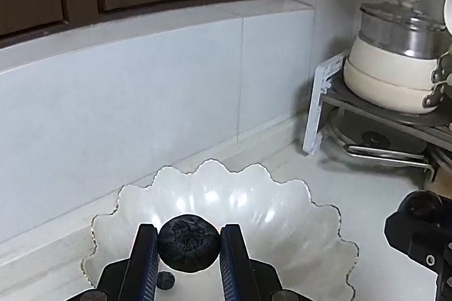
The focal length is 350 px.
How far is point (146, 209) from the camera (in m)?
0.419
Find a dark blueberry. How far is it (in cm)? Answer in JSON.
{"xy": [187, 240], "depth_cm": 11.4}
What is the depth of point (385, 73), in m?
0.433
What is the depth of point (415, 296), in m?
0.327
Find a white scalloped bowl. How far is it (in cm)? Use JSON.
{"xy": [293, 235], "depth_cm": 39.9}
